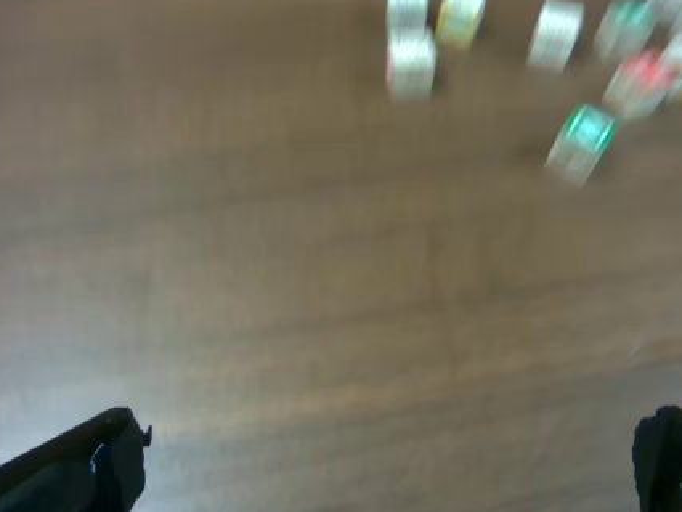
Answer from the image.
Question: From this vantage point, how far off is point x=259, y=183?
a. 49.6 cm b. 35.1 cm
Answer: b

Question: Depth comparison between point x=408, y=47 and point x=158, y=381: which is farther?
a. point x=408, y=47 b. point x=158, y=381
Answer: a

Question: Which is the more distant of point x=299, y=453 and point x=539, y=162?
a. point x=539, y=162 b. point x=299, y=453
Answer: a

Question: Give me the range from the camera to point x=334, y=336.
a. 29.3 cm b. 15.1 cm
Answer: a

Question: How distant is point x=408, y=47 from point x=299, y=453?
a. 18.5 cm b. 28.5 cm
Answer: b

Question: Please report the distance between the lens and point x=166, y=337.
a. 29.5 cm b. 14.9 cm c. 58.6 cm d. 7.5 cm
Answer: a

